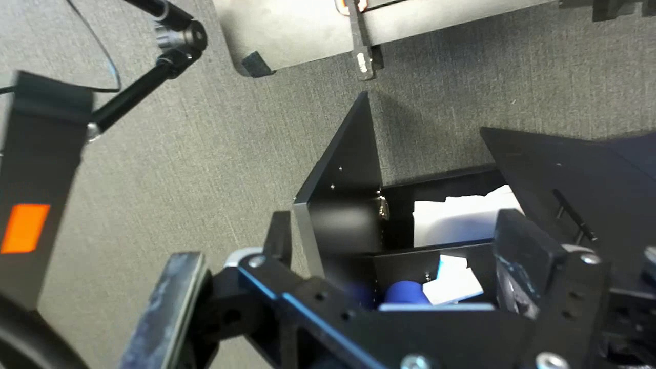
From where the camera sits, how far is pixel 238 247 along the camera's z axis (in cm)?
167.8

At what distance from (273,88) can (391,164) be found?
504 mm

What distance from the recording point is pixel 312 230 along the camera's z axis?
492 mm

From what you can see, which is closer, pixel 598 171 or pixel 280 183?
pixel 598 171

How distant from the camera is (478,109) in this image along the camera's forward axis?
3.962 feet

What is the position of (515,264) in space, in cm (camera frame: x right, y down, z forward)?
(6.7, 2.8, 13.6)

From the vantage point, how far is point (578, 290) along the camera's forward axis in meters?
0.09

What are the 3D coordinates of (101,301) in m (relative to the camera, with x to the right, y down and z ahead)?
(-1.234, 0.621, 2.034)

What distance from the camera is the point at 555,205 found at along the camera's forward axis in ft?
2.13

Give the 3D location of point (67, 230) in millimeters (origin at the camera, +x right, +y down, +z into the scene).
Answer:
(-1298, 221, 1863)

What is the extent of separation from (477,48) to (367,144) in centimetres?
46.9

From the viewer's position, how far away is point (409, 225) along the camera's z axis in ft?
4.12

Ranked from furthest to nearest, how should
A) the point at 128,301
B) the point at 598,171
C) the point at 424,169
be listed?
the point at 128,301 → the point at 424,169 → the point at 598,171

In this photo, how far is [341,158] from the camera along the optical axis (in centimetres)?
70.3

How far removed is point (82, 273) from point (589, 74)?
7.769 ft

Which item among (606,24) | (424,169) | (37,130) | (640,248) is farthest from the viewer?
(424,169)

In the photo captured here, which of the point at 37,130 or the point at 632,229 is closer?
the point at 37,130

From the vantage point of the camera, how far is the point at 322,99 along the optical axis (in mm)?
1324

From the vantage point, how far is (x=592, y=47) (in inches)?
42.18

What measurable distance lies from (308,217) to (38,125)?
33.5cm

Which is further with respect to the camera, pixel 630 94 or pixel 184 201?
pixel 184 201

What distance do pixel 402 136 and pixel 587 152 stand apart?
21.29 inches

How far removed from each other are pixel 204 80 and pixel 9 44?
2.753 ft
